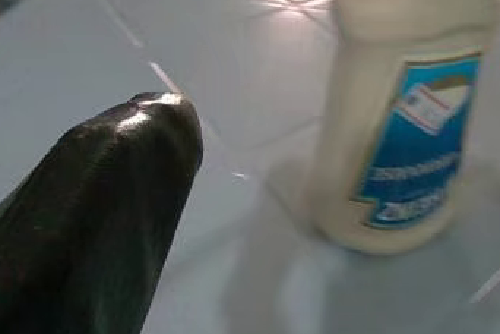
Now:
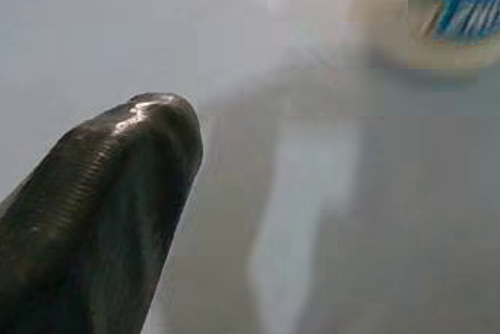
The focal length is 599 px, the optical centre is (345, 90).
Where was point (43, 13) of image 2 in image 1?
hidden
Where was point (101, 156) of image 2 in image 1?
on the gripper
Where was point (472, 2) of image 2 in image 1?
[397, 199]
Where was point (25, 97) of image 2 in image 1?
hidden
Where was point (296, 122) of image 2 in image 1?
[255, 286]
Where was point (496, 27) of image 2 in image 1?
[417, 216]
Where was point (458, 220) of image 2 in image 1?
out of view
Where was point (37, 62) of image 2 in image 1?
hidden
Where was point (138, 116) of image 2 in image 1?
on the gripper
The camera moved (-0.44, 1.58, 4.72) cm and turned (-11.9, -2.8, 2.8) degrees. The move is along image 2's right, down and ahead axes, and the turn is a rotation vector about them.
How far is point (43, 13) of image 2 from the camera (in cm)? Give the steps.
In image 1: hidden, so can't triangulate
Depth ≈ 20.3 cm
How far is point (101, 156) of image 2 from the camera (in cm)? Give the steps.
In image 1: it moves with the camera, so can't triangulate
Depth ≈ 7.2 cm
